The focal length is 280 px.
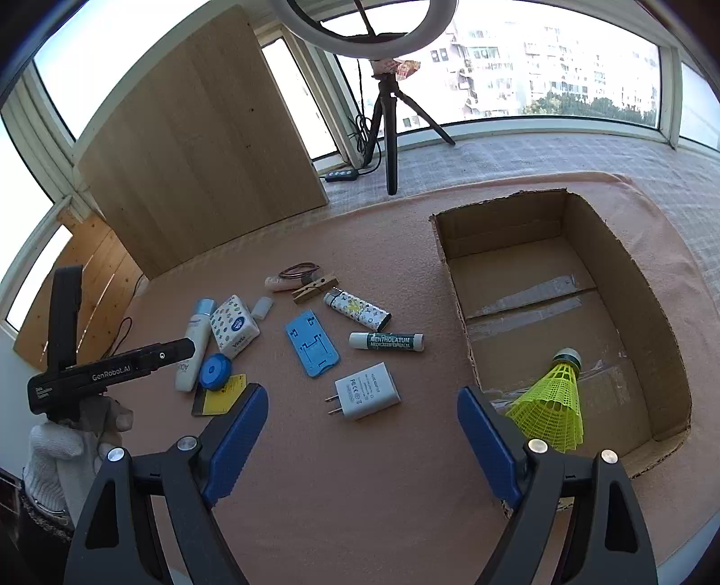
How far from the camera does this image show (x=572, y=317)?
0.20 meters

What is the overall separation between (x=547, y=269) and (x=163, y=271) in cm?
77.3

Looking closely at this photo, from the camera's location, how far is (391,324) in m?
0.28

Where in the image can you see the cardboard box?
(629, 288)

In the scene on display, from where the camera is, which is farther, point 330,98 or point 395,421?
point 330,98

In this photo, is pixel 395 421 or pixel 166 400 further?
pixel 166 400

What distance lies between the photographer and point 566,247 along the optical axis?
0.790ft

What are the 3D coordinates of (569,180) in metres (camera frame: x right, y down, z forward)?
(0.317, -0.201, 0.298)

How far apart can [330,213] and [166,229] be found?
385 millimetres

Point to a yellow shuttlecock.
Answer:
(550, 404)

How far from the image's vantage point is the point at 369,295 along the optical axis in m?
0.30

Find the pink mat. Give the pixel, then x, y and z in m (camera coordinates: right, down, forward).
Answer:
(360,472), at (-0.001, 0.135, 0.206)

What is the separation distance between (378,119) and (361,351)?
1.233 feet

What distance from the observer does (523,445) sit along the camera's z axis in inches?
2.65

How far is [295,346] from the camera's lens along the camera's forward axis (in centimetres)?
29.4

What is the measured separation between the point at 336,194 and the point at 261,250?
0.538 feet

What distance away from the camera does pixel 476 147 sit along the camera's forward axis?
41.5 cm

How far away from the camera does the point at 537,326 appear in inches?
8.45

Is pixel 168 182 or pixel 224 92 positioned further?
pixel 168 182

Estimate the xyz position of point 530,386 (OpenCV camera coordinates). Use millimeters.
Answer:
(139, 61, 192)
